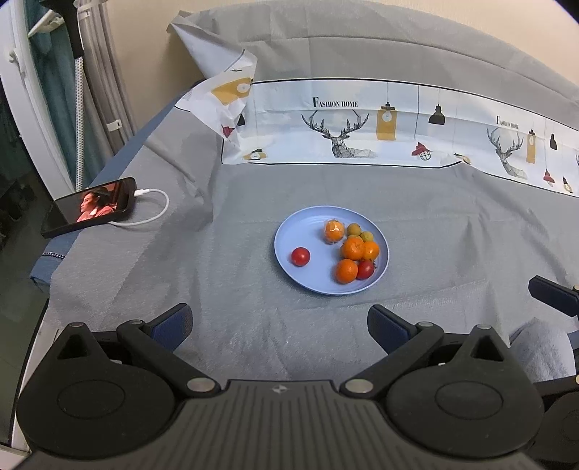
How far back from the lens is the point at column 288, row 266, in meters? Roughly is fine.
It's 0.43 meters away.
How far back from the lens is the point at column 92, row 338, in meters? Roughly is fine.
It's 0.07 meters away.
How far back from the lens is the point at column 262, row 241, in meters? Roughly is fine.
It's 0.48 meters away.
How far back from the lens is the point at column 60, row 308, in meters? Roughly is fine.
It's 0.23 meters away.
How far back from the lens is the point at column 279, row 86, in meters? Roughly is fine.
It's 0.64 meters away.
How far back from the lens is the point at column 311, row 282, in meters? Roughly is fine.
It's 0.41 meters away.
